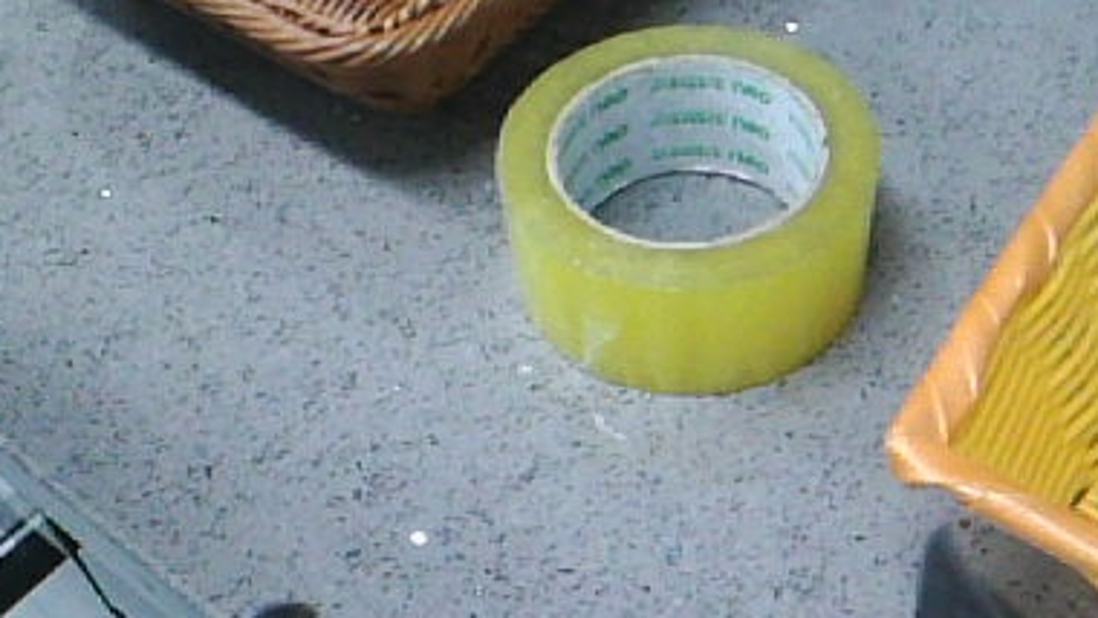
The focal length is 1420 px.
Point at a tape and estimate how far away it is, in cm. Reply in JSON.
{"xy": [723, 313], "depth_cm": 38.7}
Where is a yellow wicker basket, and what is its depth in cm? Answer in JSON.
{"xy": [1082, 376], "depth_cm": 36.4}
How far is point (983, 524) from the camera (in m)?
0.380
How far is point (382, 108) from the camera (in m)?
0.491
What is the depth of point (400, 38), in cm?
42.7
